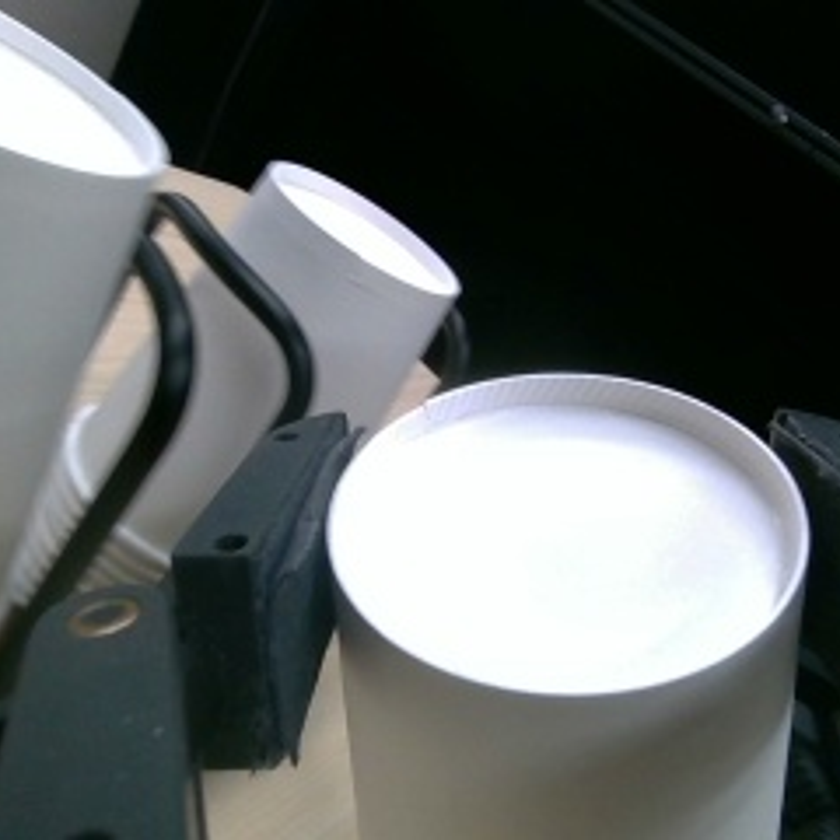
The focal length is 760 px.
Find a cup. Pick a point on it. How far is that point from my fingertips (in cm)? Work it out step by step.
Where the fingertips would meet: at (556, 463), depth ≈ 11.2 cm
Cup: at (568, 579), depth ≈ 8.3 cm
Forward = object depth - fingertip depth = 8.3 - 11.2 = -2.9 cm
Right of the fingertips ≈ -0.1 cm
Down from the fingertips ≈ 1.1 cm
Total distance = sqrt(forward^2 + right^2 + down^2) = sqrt((-2.9)^2 + (-0.1)^2 + 1.1^2) = 3.1 cm
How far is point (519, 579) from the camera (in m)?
0.084
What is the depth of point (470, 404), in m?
0.112
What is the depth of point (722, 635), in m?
0.075
